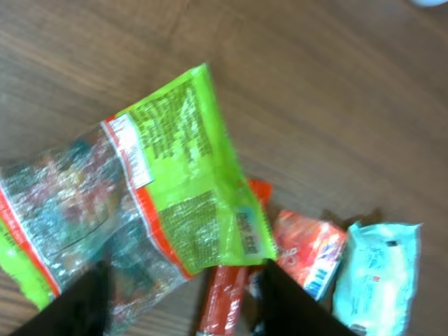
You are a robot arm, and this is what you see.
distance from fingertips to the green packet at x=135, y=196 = 10.1 centimeters
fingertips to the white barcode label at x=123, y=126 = 10.8 centimeters
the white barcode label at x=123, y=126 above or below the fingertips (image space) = above
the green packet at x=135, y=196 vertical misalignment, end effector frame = 2.7 centimeters down
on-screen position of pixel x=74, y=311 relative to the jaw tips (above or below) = below
